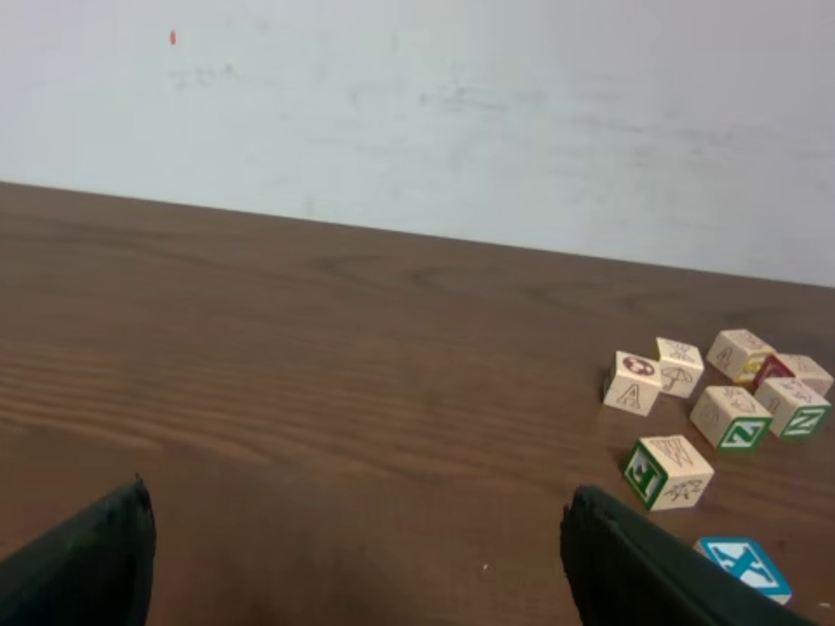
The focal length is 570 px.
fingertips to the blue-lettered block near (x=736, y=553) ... 10.2 inches
